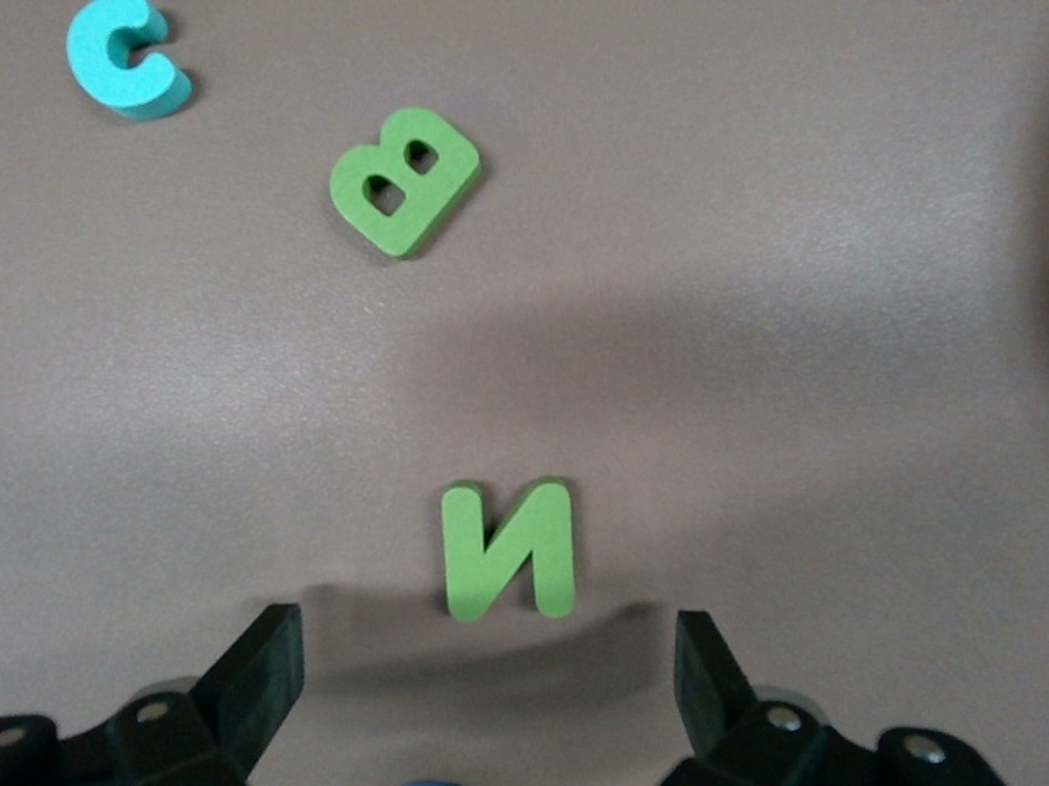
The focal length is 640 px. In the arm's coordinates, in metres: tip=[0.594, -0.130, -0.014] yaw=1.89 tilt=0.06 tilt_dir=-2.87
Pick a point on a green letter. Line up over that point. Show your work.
Green letter: at (536, 531)
Going straight down, the gripper lands at: (489, 639)
Offset right in the image ≈ 0.013 m
Offset up in the image ≈ 0.033 m
Image right, in the arm's axes = (cos(yaw), sin(yaw)) = (cos(1.89), sin(1.89)) = (-0.314, 0.949)
Image up, in the arm's axes = (-sin(yaw), cos(yaw)) = (-0.949, -0.314)
Move = offset right × image right + offset up × image up = 0.013 × (-0.314, 0.949) + 0.033 × (-0.949, -0.314) = (-0.035, 0.002) m
Goal = tip + move = (0.594, -0.130) + (-0.035, 0.002) = (0.559, -0.128) m
Distance to move = √((-0.035)² + 0.002²) = 0.035 m
Lined up to begin with (within 0.02 m)? 0.035 ≥ 0.02, so no
